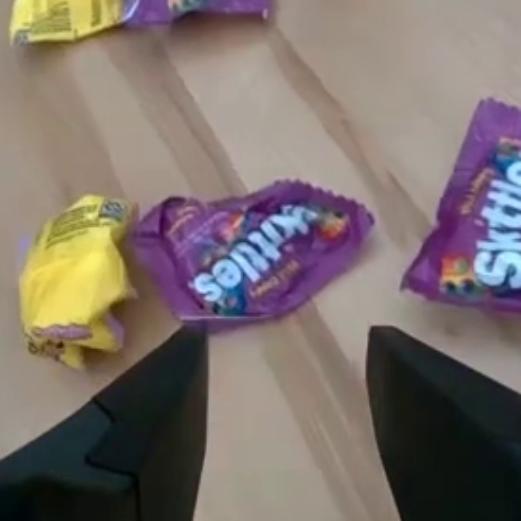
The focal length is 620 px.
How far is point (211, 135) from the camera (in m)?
0.26
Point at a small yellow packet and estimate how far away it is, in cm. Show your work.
Location: (72, 273)
Endpoints: (76, 201), (76, 366)
Apparent size = 366 − 201 = 165 px
True size ≈ 6.4 cm
Depth = focal length × true size ÷ apparent size = 620 × 6.4 ÷ 165 = 24.0 cm
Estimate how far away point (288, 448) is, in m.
0.20
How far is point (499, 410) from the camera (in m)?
0.07
